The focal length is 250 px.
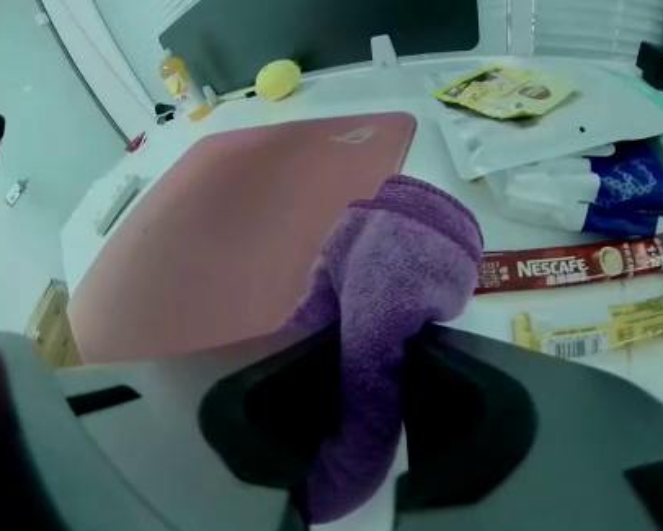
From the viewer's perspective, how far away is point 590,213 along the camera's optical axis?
89mm

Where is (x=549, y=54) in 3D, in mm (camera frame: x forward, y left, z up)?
(192, -322, 301)

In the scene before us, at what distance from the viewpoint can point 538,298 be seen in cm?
10.4

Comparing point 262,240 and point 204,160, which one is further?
point 204,160

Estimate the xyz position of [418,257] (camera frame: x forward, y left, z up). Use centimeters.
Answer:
(8.8, -3.2, 0.2)

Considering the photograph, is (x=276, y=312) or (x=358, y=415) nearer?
(x=358, y=415)

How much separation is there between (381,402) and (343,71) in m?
0.50

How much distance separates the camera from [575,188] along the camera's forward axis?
0.293 ft

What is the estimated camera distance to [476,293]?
0.397ft

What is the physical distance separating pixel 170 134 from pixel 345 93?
0.56 meters

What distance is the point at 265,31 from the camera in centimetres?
35.2

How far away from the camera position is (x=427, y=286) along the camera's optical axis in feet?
0.28

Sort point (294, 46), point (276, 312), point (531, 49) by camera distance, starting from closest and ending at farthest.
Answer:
point (276, 312)
point (531, 49)
point (294, 46)

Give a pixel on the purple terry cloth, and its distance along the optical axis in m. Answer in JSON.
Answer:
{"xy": [397, 257], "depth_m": 0.090}

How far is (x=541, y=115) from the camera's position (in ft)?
0.32

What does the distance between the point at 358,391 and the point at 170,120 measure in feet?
3.37

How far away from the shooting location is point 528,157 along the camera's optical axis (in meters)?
0.10

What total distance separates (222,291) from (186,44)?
686 mm
